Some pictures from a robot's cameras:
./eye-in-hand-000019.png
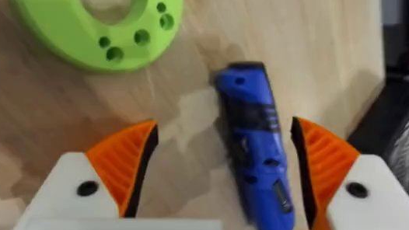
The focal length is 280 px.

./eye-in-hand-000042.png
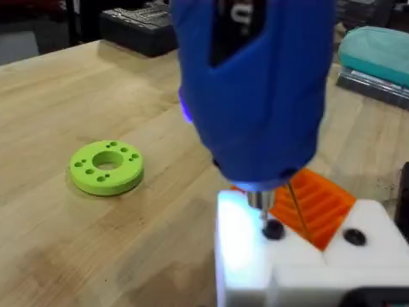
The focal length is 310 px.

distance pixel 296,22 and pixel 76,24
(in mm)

3011

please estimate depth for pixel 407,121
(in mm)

647

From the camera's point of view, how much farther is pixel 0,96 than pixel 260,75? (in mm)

403

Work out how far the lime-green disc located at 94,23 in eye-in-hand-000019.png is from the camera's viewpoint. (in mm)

145

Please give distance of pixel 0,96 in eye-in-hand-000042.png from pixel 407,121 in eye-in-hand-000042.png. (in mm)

765

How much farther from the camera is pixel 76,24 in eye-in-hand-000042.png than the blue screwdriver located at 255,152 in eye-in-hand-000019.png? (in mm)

2433

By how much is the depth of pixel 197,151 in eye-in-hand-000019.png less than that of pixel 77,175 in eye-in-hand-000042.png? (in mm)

123

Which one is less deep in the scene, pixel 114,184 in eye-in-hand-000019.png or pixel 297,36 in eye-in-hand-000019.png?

pixel 114,184 in eye-in-hand-000019.png

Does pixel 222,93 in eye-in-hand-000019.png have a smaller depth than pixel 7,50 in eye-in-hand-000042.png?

yes

